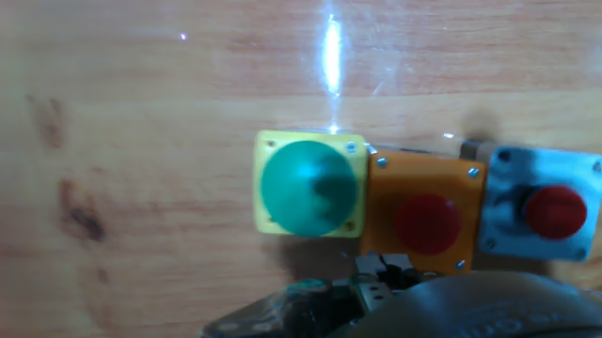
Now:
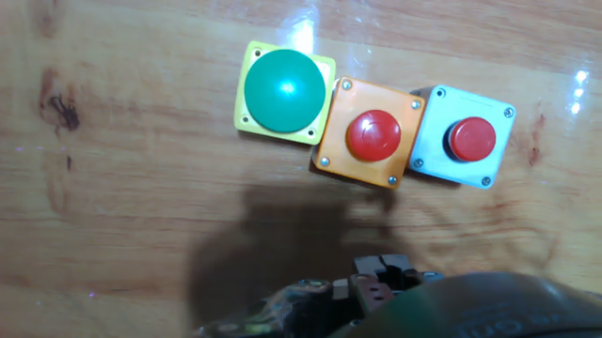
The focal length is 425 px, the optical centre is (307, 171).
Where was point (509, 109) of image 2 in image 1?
[598, 163]
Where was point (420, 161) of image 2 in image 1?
[491, 241]
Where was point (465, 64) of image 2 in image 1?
[528, 97]
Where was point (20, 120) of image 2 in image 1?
[46, 238]
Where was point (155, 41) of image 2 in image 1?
[166, 135]
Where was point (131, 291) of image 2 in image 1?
out of view
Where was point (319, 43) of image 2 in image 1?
[344, 104]
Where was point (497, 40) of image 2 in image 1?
[566, 61]
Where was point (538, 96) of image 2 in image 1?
out of view
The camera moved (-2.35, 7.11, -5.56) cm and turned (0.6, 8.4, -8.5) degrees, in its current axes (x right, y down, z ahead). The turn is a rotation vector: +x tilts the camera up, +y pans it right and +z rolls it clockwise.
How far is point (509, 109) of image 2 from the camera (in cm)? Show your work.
Same point in image 1: (598, 163)
Lens distortion: small
Corrected for the turn = (598, 163) rotated by (-0.6, -8.4, 8.5) degrees = (512, 203)
Parallax in y = 203 - 109 = 94 px
Pixels from centre = 203 - 171 = 32 px
Depth = (focal length * move down - pixels from centre * move ahead) / parallax = (425 * 7.11 - 32 * (-5.56)) / 94 = (3021.75 - (-177.92)) / 94 = 3199.67 / 94 = 34.0 cm
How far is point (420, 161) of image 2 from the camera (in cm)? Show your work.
Same point in image 1: (491, 241)
Lens distortion: small
Corrected for the turn = (491, 241) rotated by (-0.6, -8.4, 8.5) degrees = (410, 263)
Parallax in y = 263 - 161 = 102 px
Pixels from centre = 263 - 171 = 92 px
Depth = (focal length * move down - pixels from centre * move ahead) / parallax = (425 * 7.11 - 92 * (-5.56)) / 102 = (3021.75 - (-511.52)) / 102 = 3533.27 / 102 = 34.6 cm
